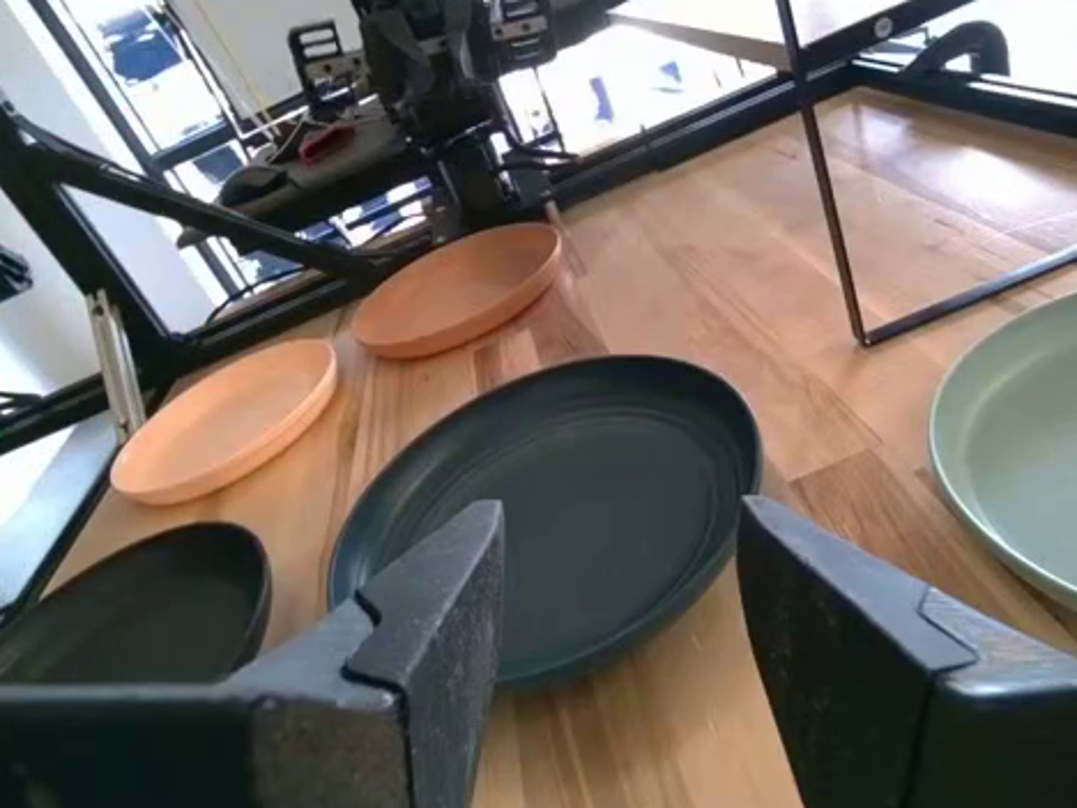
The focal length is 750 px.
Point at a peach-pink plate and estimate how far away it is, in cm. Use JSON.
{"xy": [245, 413], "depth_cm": 60.5}
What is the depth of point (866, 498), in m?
0.295
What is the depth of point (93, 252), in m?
0.680
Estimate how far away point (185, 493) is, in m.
0.508
